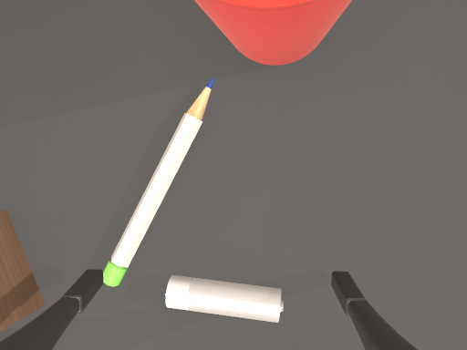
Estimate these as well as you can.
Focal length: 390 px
Prompt: Measured only along the gripper's pointing direction, how far away from the fingertips is the pencil located at (x=156, y=190)? A rough figure will do.
Response: 11 millimeters.

Prompt: Check whether the battery located at (x=224, y=298) sits less than 20 millimeters away from the jaw tips.
A. Yes
B. No
Response: A. Yes

Prompt: Is the spot at (x=296, y=130) further left than the gripper is?
A. No
B. Yes
Response: A. No

Prompt: Left or right of the claw is the pencil located at (x=156, y=190)?
A. right
B. left
Response: B. left

